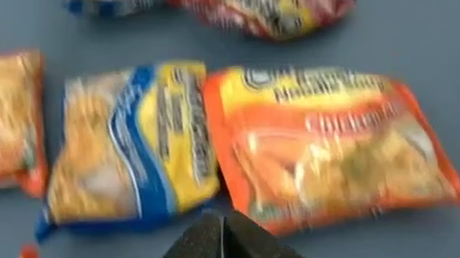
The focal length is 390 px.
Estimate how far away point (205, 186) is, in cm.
22.3
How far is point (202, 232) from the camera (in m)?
0.088
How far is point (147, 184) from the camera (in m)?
0.220
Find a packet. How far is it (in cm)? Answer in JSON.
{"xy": [331, 155], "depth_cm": 20.9}
